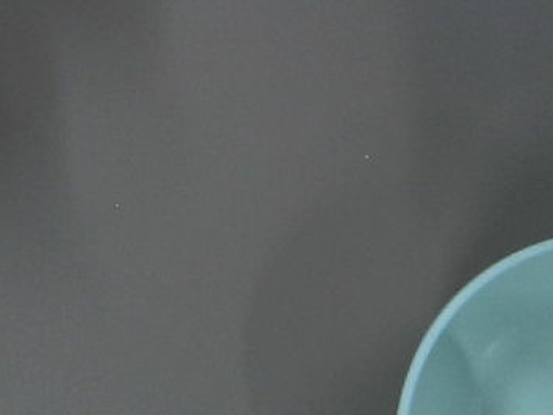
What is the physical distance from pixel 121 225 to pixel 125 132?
0.037 metres

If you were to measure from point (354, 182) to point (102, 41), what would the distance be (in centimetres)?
11.5

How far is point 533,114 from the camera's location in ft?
0.944

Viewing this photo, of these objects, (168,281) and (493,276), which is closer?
(493,276)

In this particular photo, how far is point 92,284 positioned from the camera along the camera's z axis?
0.288m

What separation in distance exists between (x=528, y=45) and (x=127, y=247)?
0.580 ft

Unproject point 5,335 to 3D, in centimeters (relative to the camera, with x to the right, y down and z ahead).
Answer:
(-10.5, 4.9, 28.8)

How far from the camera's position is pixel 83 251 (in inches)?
11.37

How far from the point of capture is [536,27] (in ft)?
0.947

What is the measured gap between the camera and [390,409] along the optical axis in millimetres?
286

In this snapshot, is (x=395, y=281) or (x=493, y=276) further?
(x=395, y=281)

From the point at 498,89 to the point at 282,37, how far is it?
0.087 meters

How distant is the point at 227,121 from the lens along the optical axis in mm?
289

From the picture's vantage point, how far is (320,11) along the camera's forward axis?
290 millimetres

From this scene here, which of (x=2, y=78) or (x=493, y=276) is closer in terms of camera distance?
(x=493, y=276)

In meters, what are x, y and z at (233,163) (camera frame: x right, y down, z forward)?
(-0.017, -0.017, 0.289)

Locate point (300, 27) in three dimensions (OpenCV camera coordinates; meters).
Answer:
(0.009, -0.071, 0.290)

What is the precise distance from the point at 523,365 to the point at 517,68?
0.376 feet

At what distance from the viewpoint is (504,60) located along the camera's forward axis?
28.8 cm

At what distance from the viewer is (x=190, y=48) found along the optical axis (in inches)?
11.42

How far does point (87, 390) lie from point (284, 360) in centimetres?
7.6
